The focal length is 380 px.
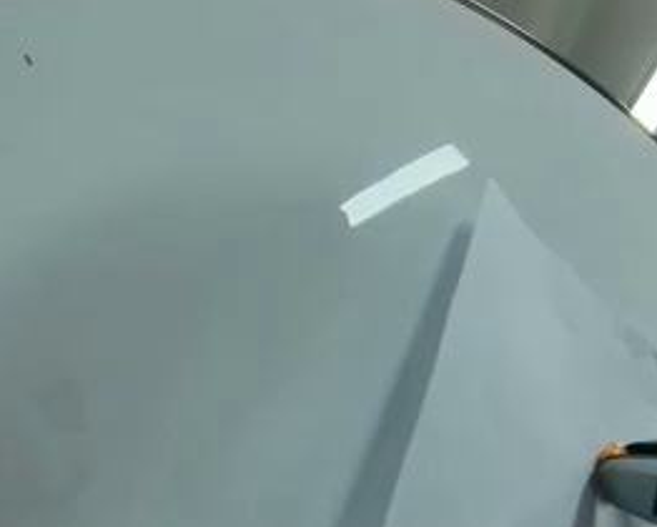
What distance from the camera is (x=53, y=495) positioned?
0.306ft

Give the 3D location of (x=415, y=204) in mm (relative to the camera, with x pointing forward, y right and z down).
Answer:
(201, 44, -32)

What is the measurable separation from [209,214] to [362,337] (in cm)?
8.0

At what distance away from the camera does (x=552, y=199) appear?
258mm

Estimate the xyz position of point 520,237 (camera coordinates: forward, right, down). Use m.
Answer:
(0.221, 0.115, -0.021)

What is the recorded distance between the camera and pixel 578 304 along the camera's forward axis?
0.212 metres

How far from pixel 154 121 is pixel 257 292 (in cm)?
9.9

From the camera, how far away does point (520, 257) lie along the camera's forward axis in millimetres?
212

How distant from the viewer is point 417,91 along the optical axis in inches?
10.17

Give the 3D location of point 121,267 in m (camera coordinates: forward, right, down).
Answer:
(0.139, -0.077, -0.002)

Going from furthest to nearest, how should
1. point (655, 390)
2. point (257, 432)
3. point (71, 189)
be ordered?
point (655, 390) > point (71, 189) > point (257, 432)

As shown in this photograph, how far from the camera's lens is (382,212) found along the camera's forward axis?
19.1 centimetres

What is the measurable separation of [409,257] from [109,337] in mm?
131

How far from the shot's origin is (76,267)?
134mm

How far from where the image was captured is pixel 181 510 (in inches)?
3.99

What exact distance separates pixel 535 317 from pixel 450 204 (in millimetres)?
79

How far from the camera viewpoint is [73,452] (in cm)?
10.2

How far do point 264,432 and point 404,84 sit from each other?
0.236 metres

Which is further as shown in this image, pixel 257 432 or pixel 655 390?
pixel 655 390

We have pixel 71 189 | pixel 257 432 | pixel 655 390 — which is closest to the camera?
pixel 257 432

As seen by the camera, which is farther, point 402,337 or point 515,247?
point 515,247

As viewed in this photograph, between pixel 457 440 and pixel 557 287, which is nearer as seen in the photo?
pixel 457 440

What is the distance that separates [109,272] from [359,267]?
0.100 meters
